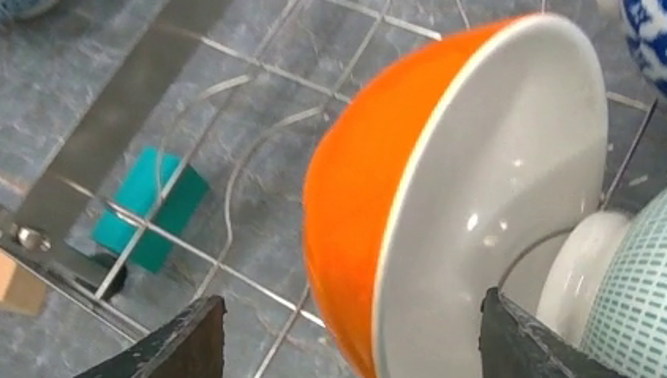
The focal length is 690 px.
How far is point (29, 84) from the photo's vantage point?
1.306 ft

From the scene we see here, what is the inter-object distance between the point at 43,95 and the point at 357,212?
296 mm

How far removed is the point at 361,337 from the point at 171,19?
0.188m

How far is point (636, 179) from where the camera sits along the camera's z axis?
0.278m

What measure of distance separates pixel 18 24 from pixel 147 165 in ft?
0.566

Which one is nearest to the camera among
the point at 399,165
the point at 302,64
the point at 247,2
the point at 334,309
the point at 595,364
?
the point at 595,364

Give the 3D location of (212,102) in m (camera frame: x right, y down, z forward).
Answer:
(-0.062, -0.044, 0.357)

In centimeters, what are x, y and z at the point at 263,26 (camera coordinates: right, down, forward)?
(-3.7, -8.6, 37.0)

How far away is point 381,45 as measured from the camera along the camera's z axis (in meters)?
0.344

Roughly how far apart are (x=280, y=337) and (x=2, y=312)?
14.7cm

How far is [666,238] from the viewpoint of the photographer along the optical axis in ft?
0.471

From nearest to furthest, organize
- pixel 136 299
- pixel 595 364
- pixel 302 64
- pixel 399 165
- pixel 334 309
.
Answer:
pixel 595 364 < pixel 399 165 < pixel 334 309 < pixel 136 299 < pixel 302 64

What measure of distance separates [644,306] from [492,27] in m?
0.072

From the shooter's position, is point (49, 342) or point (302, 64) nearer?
point (49, 342)

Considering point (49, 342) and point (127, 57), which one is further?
point (49, 342)

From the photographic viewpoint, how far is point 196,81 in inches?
14.39

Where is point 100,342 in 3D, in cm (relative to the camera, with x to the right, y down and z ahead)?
(-10.6, 7.0, 31.2)

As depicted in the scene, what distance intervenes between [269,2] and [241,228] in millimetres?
132

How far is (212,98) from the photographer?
358 mm

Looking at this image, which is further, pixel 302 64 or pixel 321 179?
pixel 302 64

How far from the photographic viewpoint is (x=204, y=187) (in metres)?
0.332

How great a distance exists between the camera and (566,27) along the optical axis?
0.177 metres

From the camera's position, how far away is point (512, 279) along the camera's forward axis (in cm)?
22.7
